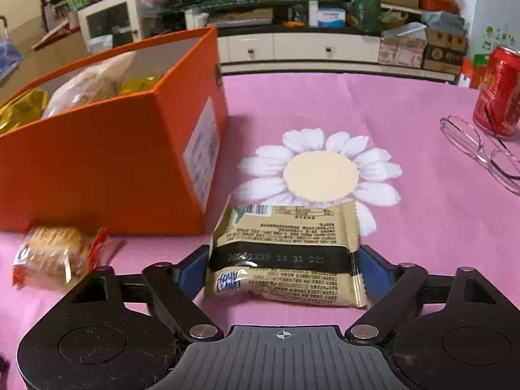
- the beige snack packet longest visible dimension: 0.08 metres
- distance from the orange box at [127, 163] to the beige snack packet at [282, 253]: 0.10 metres
